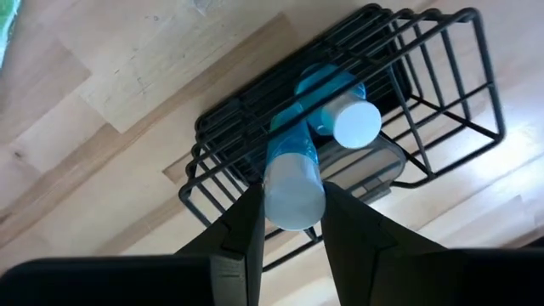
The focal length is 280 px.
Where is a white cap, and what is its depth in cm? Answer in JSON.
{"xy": [358, 117], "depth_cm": 13.7}
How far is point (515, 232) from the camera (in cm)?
33.4
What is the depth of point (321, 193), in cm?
9.3
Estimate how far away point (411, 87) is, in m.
0.226
